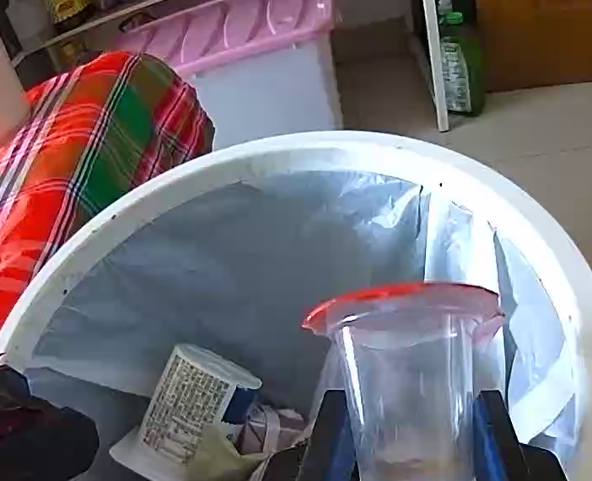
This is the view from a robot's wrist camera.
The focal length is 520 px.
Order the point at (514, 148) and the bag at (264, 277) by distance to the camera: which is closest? That's the bag at (264, 277).
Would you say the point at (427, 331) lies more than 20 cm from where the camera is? no
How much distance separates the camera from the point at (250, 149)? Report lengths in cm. About 24.7 cm.
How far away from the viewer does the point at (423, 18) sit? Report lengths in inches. It's roughly 43.9 in from the lens.
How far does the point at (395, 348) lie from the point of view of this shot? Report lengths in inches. It's roughly 3.9 in from the lens.
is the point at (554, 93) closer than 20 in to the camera no
